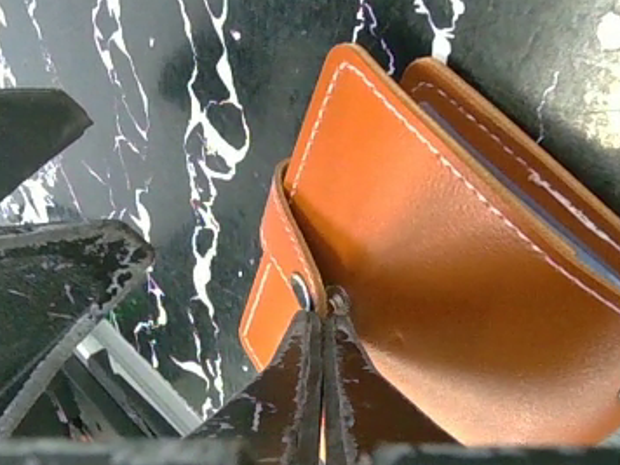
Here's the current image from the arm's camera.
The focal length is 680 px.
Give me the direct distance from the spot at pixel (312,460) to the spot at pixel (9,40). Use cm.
24.1cm
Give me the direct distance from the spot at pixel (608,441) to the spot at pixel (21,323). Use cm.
11.5cm
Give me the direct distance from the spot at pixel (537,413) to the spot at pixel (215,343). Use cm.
13.8cm
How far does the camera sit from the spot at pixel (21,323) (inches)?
5.1in
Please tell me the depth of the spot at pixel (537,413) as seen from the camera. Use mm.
120mm
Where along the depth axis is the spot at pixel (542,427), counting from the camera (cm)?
12.1cm
